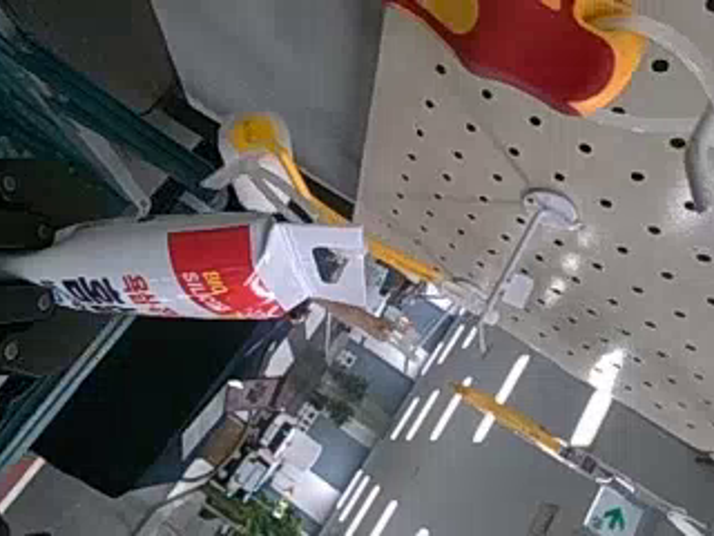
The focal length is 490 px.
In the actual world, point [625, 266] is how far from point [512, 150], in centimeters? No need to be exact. Roughly 11 centimeters
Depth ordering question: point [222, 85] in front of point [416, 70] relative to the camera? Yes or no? No
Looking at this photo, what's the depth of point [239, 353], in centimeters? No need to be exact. Roughly 157 centimeters
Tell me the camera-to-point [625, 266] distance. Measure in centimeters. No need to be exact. Roughly 32 centimeters
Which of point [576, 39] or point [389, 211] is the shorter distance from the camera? Point [576, 39]
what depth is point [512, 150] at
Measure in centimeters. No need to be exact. Roughly 29 centimeters
